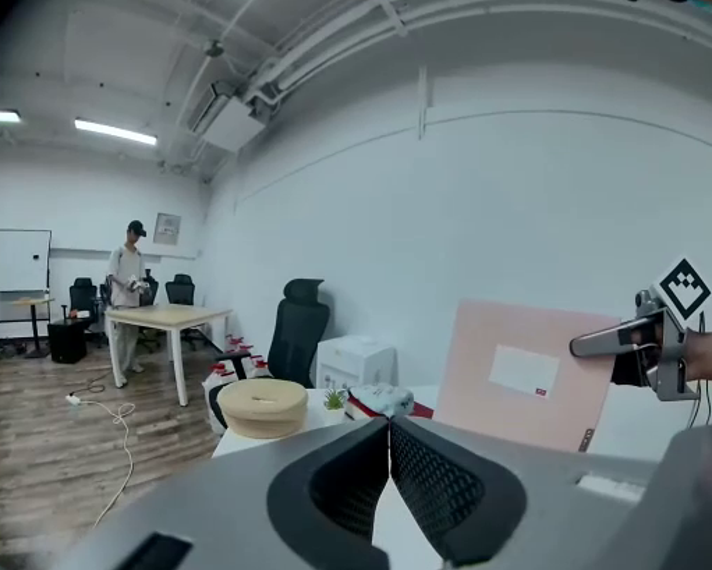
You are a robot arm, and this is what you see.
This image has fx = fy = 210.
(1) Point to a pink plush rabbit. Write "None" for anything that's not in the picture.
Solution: None
(2) Point to a white label, then give the depth in metres. Write "None" for anything that's not in the picture.
Solution: 523,370, 0.21 m
